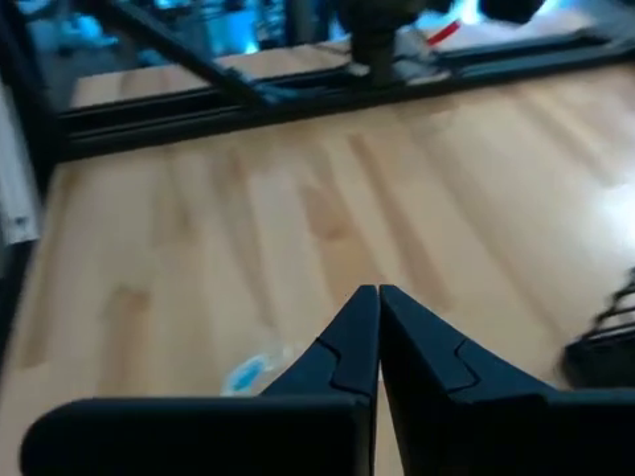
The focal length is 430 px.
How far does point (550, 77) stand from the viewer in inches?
20.70

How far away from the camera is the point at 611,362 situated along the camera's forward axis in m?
0.269

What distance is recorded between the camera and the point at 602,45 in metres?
0.547

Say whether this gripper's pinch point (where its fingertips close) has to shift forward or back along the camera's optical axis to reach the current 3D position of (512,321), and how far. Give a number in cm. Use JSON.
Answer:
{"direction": "forward", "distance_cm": 19.8}

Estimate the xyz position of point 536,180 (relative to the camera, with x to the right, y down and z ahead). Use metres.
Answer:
(0.212, -0.056, 0.403)

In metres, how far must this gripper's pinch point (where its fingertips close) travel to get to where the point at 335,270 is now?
0.236

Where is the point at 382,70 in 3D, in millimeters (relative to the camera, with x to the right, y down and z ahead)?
(74, -188, 479)

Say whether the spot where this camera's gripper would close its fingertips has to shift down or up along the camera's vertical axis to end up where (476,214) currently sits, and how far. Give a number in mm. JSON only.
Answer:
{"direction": "up", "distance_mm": 39}

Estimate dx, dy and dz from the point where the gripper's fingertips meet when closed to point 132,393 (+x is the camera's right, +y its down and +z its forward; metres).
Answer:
(-0.136, 0.083, 0.177)

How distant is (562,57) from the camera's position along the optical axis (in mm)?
530

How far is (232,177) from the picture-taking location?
1.395 feet

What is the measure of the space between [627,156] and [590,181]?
0.218 feet

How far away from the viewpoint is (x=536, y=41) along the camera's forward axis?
554 millimetres

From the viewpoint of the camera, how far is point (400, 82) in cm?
48.9

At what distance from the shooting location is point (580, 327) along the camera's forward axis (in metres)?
0.300

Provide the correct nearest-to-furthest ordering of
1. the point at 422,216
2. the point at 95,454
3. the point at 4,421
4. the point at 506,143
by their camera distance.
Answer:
1. the point at 95,454
2. the point at 4,421
3. the point at 422,216
4. the point at 506,143

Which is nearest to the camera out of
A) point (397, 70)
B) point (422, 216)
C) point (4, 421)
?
point (4, 421)

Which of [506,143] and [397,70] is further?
[397,70]

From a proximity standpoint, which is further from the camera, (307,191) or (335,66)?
(335,66)

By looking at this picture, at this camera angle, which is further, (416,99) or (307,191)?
(416,99)

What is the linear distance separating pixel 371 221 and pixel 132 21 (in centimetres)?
26.9

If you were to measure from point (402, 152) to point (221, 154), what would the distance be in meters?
0.186

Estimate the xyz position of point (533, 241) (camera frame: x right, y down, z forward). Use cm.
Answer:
(18.3, 0.3, 35.4)

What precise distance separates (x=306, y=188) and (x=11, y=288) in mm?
251

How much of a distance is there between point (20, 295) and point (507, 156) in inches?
17.65

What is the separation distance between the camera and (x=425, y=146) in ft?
1.458

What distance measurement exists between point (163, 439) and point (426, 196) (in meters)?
0.383
